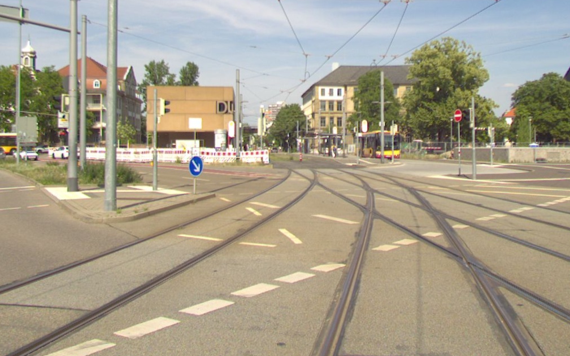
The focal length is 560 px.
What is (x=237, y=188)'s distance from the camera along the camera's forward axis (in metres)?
24.3

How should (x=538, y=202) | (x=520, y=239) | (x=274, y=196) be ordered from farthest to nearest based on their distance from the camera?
(x=274, y=196) > (x=538, y=202) > (x=520, y=239)

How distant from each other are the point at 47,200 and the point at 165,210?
622 centimetres

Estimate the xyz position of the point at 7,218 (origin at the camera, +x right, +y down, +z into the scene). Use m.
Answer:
(-6.65, 0.94, 13.68)

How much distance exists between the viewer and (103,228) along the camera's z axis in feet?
36.1

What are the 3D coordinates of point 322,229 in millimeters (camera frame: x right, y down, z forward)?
(727, 963, 11110)

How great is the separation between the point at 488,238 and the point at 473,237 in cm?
25

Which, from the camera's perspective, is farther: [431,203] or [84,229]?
[431,203]

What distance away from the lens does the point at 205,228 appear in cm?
1138

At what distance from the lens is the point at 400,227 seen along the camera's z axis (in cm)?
1140

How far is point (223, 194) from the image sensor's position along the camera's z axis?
69.2ft

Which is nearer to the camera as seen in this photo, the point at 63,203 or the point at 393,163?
the point at 63,203

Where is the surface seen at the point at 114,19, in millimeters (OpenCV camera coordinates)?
(-3703, -3369, 12090)

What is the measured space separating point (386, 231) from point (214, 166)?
109 ft

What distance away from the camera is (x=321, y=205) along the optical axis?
640 inches

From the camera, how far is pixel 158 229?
11.2 m

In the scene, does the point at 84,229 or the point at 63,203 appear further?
the point at 63,203

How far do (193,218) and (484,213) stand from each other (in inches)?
282

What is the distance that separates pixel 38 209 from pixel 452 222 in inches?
427

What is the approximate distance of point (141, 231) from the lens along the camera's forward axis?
11046 millimetres

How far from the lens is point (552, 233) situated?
1059cm

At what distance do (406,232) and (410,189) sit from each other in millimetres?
12777

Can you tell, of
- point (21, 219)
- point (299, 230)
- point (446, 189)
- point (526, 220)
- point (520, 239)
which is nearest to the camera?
point (520, 239)
